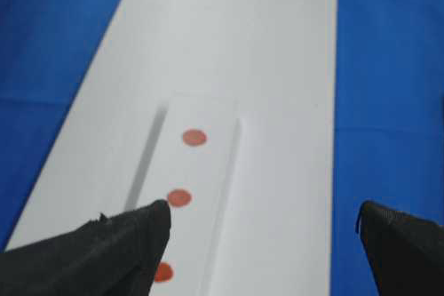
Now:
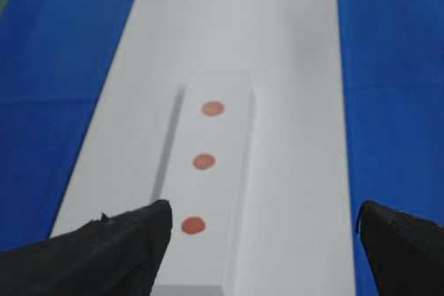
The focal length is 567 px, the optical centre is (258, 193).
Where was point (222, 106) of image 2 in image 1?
[204, 136]
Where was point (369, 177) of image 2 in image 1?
[352, 233]
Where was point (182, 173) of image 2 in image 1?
hidden
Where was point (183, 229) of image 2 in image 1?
hidden
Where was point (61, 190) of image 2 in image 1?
[18, 208]
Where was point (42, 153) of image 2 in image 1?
[1, 161]
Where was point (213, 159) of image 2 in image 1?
[189, 196]
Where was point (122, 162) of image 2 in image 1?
[89, 183]
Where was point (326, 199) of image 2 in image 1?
[305, 254]
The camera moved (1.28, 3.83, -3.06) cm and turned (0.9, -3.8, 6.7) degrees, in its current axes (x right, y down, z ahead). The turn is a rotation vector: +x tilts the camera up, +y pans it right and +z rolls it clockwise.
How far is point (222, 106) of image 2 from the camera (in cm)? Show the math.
Match in image 1: (204, 136)
Lens distortion: small
Corrected for the turn = (204, 136) rotated by (-0.9, 3.8, -6.7) degrees = (236, 150)
Disparity in y = 150 - 106 = 44 px
Pixels from centre = 150 - 193 = -43 px
Depth = (focal length × move down - pixels from centre × move ahead) / disparity = (567 × 3.83 - (-43) × (-3.06)) / 44 = (2171.61 - 131.58) / 44 = 2040.03 / 44 = 46.4 cm
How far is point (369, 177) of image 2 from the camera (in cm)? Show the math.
Match in image 1: (352, 233)
Lens distortion: small
Corrected for the turn = (352, 233) rotated by (-0.9, 3.8, -6.7) degrees = (396, 229)
Disparity in y = 229 - 177 = 52 px
Pixels from centre = 229 - 193 = 36 px
Depth = (focal length × move down - pixels from centre × move ahead) / disparity = (567 × 3.83 - 36 × (-3.06)) / 52 = (2171.61 - (-110.16)) / 52 = 2281.77 / 52 = 43.9 cm
